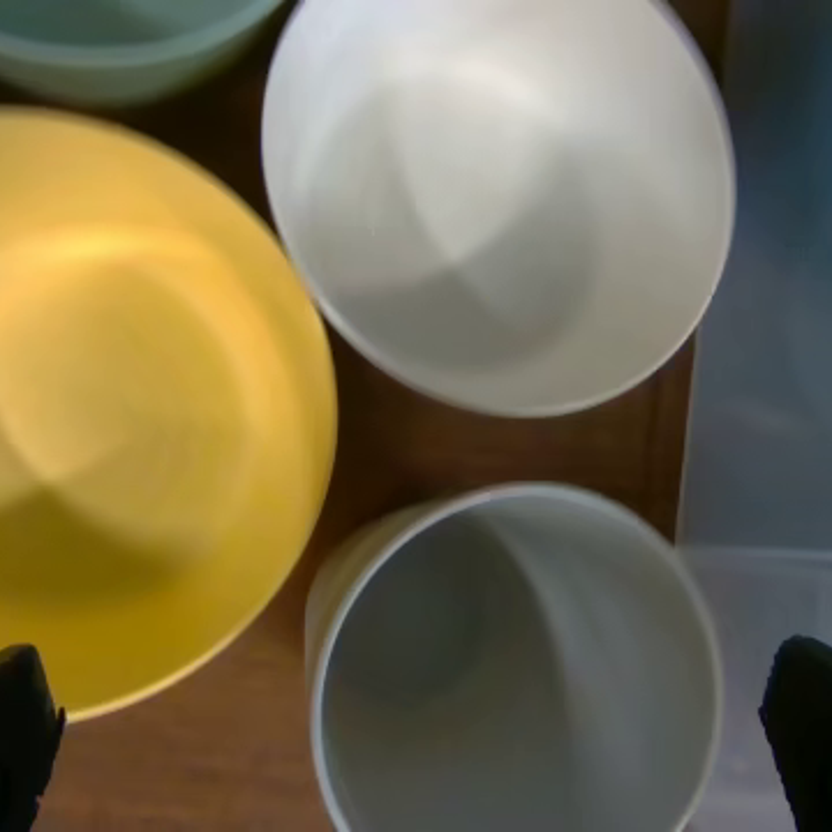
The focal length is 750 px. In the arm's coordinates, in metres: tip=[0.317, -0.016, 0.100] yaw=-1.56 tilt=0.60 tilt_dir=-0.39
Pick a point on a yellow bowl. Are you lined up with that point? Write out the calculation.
Yellow bowl: pixel (8, 373)
Spot straight below the gripper: (309, 579)
Gap right in the image ≈ -0.075 m
Gap up in the image ≈ 0.051 m
Image right, in the arm's axes = (cos(yaw), sin(yaw)) = (cos(-1.56), sin(-1.56)) = (0.011, -1.000)
Image up, in the arm's axes = (-sin(yaw), cos(yaw)) = (1.000, 0.011)
Move = gap right × image right + gap up × image up = -0.075 × (0.011, -1.000) + 0.051 × (1.000, 0.011) = (0.050, 0.076) m
Goal = tip + move = (0.317, -0.016) + (0.050, 0.076) = (0.367, 0.060) m
Length of the move = √(0.050² + 0.076²) = 0.091 m
Lined up (within 0.02 m)? 0.091 ≥ 0.02, so no
